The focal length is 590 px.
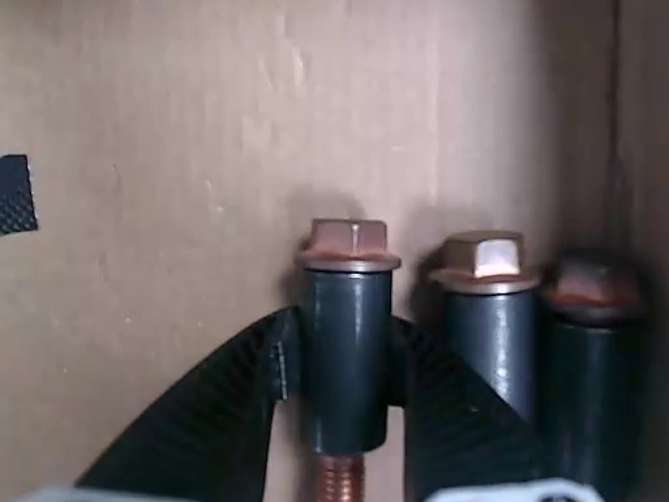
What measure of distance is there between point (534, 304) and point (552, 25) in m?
0.059

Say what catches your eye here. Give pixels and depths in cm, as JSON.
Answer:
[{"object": "black sleeve", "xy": [346, 339], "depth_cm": 11.9}]

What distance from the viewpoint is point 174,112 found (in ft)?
0.419

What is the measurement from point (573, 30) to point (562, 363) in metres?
0.071

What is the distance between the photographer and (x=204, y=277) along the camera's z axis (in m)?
0.131

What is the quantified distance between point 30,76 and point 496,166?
0.334ft

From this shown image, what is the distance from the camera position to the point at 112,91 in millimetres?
129

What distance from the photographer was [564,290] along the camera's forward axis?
0.124 meters

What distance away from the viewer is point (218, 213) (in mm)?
130

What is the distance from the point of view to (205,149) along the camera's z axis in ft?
0.421

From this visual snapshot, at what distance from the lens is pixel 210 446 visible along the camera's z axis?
0.090 metres

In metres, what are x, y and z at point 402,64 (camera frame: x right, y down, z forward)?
(0.014, -0.040, 0.124)

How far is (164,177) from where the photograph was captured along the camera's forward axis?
0.130 m

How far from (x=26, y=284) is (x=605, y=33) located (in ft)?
0.450

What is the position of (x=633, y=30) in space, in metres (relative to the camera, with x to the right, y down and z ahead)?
(0.062, -0.046, 0.120)
